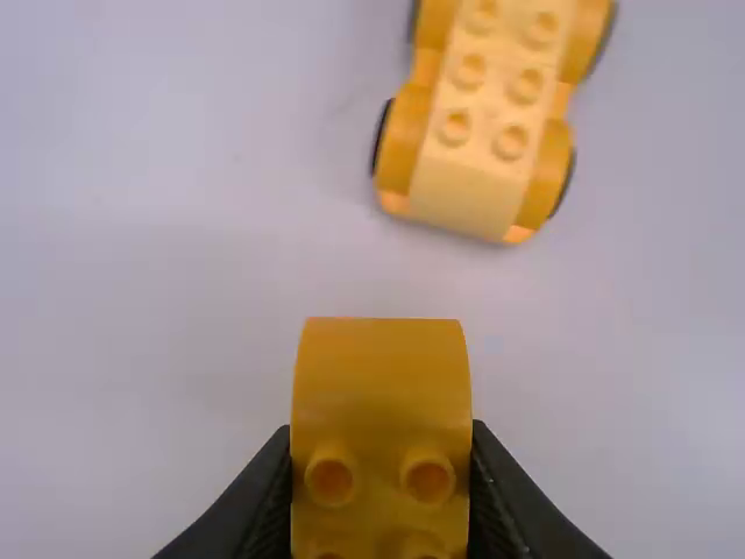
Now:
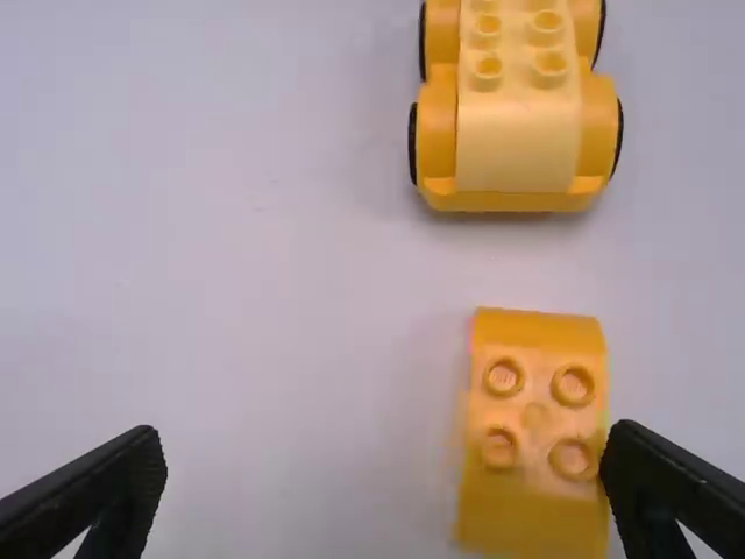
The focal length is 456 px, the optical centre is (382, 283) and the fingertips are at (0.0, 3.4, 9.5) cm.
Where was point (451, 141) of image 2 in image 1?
[410, 162]
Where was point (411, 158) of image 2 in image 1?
[373, 155]
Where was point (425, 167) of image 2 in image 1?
[382, 176]
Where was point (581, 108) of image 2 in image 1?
[529, 179]
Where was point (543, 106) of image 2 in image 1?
[495, 177]
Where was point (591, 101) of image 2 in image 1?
[543, 162]
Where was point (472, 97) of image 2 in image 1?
[435, 146]
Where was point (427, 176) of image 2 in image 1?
[381, 187]
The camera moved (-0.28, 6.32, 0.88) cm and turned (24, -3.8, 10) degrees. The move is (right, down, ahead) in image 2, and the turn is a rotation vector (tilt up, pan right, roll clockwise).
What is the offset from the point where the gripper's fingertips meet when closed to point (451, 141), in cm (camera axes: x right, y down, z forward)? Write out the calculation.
Same point in image 1: (410, 162)
Lens distortion: small
Corrected for the turn = (410, 162) rotated by (-24, 3.8, -10) degrees = (435, 350)
Disparity in y = 350 − 141 = 209 px
Pixels from centre = 350 − 283 = 67 px
Depth = (focal length × move down − pixels from centre × move ahead) / disparity = (456 × 6.32 − 67 × 0.88) / 209 = (2881.92 − 58.96) / 209 = 2822.96 / 209 = 13.5 cm
Right of the camera = (x − centre x) × depth / focal length = (451 − 382) × 13.5 / 456 = 2.0 cm
Down from the camera = (y − centre y) × depth / focal length = (141 − 283) × 13.5 / 456 = -4.2 cm
Offset = (right, down, depth) − fingertips = (2.0, -4.2, 13.5) − (0.0, 3.4, 9.5) = (2.0, -7.6, 4.0) cm
Would the fingertips close on that exact spot? no
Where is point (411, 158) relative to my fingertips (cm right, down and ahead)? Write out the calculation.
Same point in image 1: (373, 155)
Lens distortion: small
Corrected for the turn = (373, 155) rotated by (-24, 3.8, -10) degrees = (398, 350)
Disparity in y = 350 − 158 = 192 px
Pixels from centre = 350 − 283 = 67 px
Depth = (focal length × move down − pixels from centre × move ahead) / disparity = (456 × 6.32 − 67 × 0.88) / 192 = (2881.92 − 58.96) / 192 = 2822.96 / 192 = 14.7 cm
Right of the camera = (x − centre x) × depth / focal length = (411 − 382) × 14.7 / 456 = 0.9 cm
Down from the camera = (y − centre y) × depth / focal length = (158 − 283) × 14.7 / 456 = -4.0 cm
Offset = (right, down, depth) − fingertips = (0.9, -4.0, 14.7) − (0.0, 3.4, 9.5) = (0.9, -7.4, 5.2) cm
Would the fingertips close on that exact spot? no
